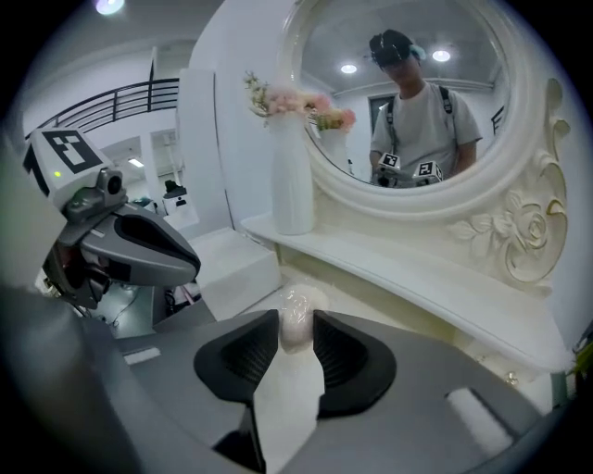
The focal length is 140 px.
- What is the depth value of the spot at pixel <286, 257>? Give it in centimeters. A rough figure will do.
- Somewhere near 36 centimetres.
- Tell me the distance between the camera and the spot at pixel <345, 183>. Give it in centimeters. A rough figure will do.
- Estimated at 25 centimetres.
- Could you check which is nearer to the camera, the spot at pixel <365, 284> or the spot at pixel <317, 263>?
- The spot at pixel <365, 284>, I think.
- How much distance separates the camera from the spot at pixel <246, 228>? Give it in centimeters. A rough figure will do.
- Its depth is about 38 centimetres.
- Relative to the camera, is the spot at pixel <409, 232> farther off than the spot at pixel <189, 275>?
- yes
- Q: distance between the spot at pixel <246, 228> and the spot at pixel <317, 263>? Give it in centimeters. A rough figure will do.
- I'd say 21 centimetres.
